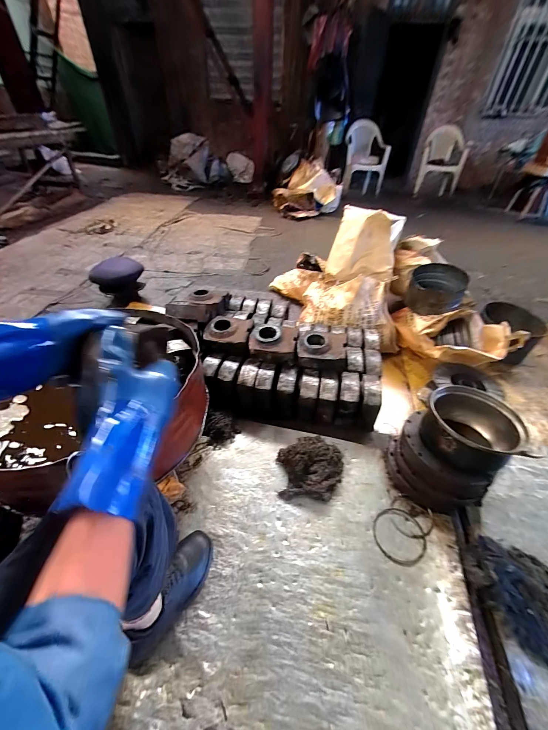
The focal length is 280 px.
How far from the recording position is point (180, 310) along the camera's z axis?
3.646 ft

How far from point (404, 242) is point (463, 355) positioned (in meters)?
0.812

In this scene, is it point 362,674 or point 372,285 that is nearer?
point 362,674

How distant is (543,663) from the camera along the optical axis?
0.586 meters

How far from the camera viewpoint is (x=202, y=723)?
51.6 cm

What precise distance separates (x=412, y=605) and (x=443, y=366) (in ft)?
2.795

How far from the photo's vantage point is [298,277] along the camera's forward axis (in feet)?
5.514

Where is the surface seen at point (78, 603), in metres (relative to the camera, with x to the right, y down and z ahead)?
(-0.164, 0.201, 0.238)

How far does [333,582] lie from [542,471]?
2.525 feet

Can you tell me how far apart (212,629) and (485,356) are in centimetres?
124.0

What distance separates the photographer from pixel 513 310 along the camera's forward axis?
54.86 inches

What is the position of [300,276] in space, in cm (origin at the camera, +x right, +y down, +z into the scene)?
(15.7, -52.9, 168.1)

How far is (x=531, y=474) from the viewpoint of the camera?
2.904 feet

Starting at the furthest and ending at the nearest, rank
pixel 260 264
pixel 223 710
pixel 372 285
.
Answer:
pixel 260 264
pixel 372 285
pixel 223 710

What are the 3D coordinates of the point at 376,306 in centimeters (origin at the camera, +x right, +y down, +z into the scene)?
(46.5, -26.4, 128.1)

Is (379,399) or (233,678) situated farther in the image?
(379,399)

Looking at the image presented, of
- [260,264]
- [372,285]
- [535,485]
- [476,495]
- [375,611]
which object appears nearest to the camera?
[375,611]

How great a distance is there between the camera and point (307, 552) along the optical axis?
2.372 feet

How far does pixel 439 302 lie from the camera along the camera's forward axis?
4.107ft

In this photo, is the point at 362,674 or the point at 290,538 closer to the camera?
the point at 362,674

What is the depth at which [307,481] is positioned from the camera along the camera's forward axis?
81.9cm

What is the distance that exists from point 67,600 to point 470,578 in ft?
2.719

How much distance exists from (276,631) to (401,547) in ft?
1.175
